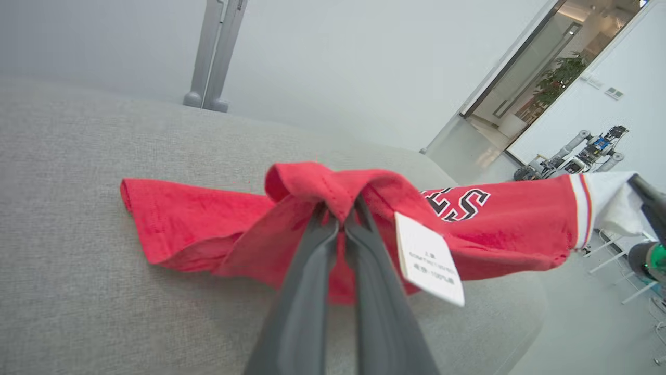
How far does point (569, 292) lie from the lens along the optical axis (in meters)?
1.532

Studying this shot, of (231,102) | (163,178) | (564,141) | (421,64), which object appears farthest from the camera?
(564,141)

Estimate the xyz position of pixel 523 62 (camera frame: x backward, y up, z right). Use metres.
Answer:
(-3.582, 1.699, 2.771)

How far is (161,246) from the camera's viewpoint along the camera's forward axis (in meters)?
0.207

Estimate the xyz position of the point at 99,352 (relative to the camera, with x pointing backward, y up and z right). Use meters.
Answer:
(-0.155, -0.112, -0.151)

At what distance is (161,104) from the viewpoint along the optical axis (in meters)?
0.362

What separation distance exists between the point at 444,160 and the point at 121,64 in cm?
216.9

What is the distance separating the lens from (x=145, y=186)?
231 mm

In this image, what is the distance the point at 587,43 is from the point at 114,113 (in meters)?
4.625

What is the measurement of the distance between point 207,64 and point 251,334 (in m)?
0.630

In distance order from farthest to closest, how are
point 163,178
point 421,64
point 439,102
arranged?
point 439,102
point 421,64
point 163,178

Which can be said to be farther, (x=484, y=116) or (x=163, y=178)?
(x=484, y=116)

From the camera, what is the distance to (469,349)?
0.318m

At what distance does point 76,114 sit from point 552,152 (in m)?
4.087

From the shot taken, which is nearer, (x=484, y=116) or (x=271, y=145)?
(x=271, y=145)

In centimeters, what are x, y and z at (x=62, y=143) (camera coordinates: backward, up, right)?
(-23.9, 3.6, -26.8)

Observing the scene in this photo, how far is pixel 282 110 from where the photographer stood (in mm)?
795

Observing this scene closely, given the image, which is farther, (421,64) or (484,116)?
(484,116)

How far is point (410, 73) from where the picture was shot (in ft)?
2.907

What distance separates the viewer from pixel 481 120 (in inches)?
155.18

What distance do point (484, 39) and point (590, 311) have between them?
1.799 metres

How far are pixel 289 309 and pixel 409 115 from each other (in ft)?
3.520

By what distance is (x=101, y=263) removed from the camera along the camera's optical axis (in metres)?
0.187
